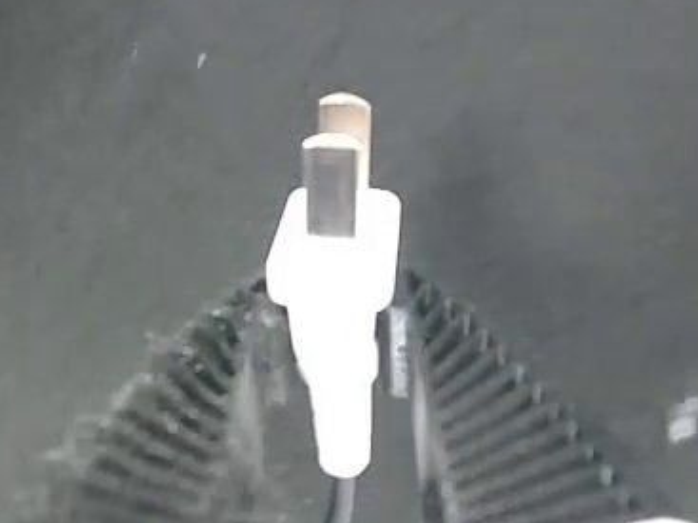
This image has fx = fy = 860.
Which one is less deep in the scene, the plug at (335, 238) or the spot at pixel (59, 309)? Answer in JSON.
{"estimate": "plug at (335, 238)"}

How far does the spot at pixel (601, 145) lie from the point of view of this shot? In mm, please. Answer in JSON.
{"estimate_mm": 165}

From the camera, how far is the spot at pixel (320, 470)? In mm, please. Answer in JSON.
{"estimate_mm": 181}

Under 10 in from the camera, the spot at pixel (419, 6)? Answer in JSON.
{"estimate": true}

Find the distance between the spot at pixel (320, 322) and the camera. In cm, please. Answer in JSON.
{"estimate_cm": 11.8}

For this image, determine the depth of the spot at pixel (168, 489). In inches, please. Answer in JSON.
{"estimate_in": 3.5}

